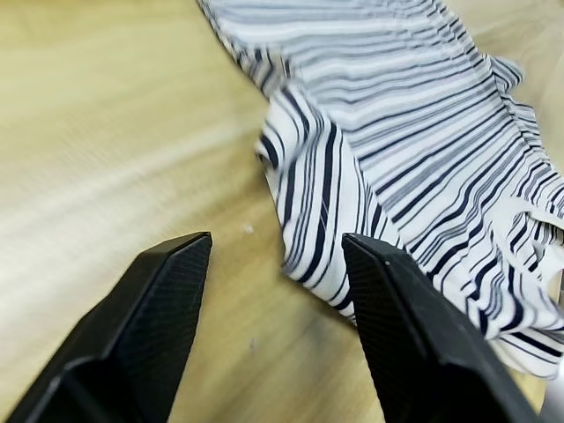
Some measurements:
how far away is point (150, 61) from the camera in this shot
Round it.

Roughly 0.12 meters.

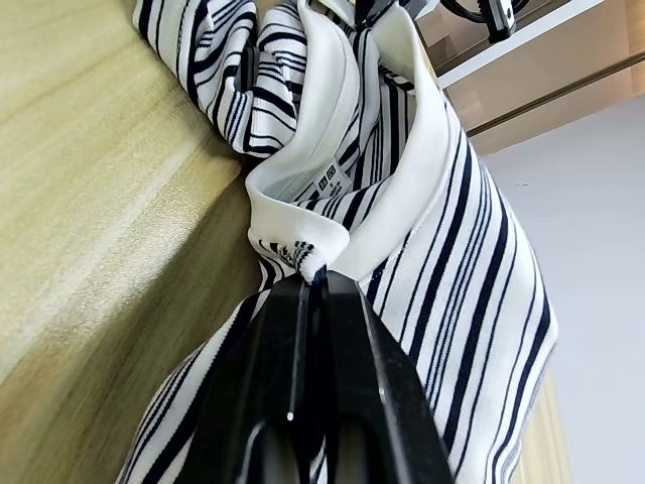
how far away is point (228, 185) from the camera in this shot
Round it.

Roughly 0.14 meters.

